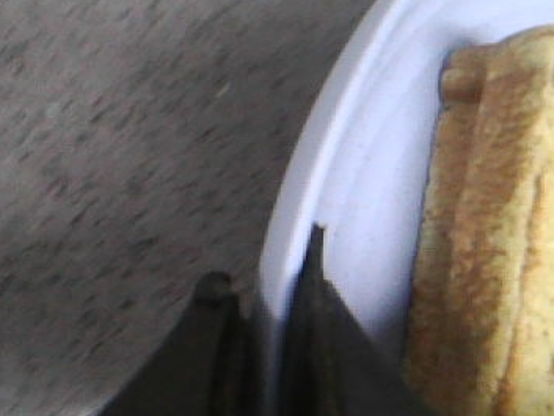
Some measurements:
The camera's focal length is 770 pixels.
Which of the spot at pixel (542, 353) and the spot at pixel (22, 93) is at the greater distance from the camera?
spot at pixel (22, 93)
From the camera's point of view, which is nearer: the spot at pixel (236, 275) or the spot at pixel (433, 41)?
spot at pixel (433, 41)
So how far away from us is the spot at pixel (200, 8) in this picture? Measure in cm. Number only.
22.1
